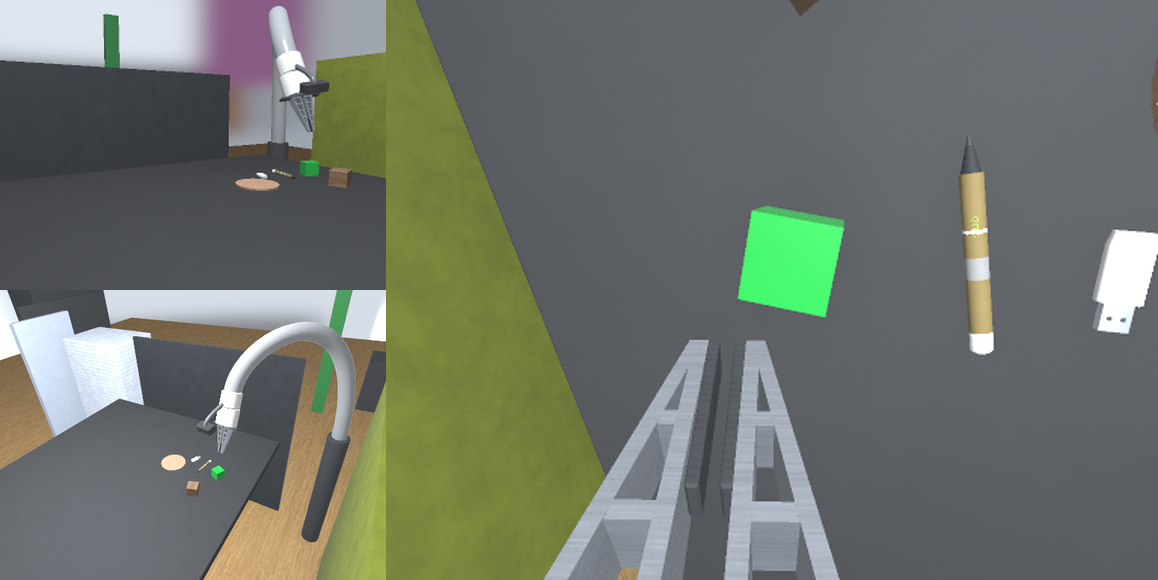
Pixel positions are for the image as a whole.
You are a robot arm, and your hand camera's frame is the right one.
Question: what's the forward distance to the cube at (x=790, y=260) from the fingertips along the gripper's axis
Answer in cm. Just the number.
Answer: 7.5

Question: how far from the pen at (x=976, y=251) are the gripper tips right now
Answer in cm. Just the number.
Answer: 13.1

Question: Where is the cube at (x=790, y=260) left-right relative to the gripper fingers, and how far? Answer in cm. Just the number. Count right as positive.
Answer: 1.6

Question: Lateral offset, tool tip to the USB stick at (x=1124, y=278)? Answer in cm. Just the number. Positive means right.
Answer: 15.0

Question: Robot self-check: advance 5 cm in gripper direction; still short of the USB stick at (x=1124, y=278)? (yes/no)
Answer: yes

